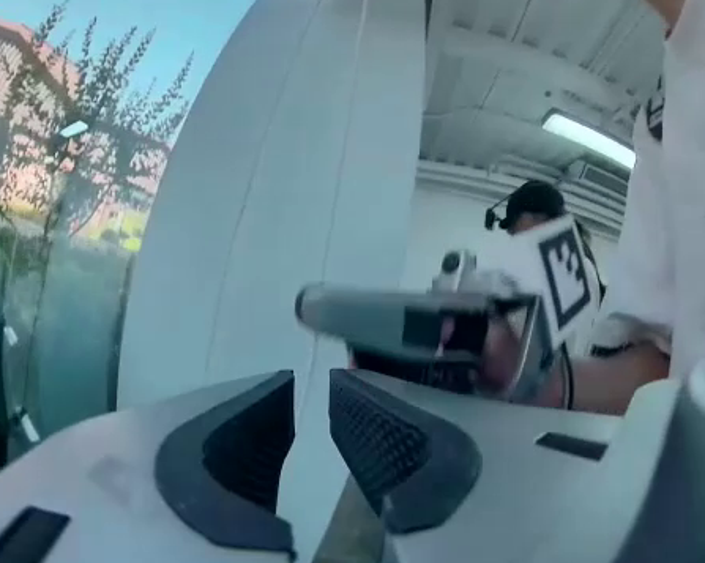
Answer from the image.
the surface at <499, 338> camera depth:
125 millimeters
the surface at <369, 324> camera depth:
118 millimeters
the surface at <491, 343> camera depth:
126 millimeters
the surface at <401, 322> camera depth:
115 millimeters
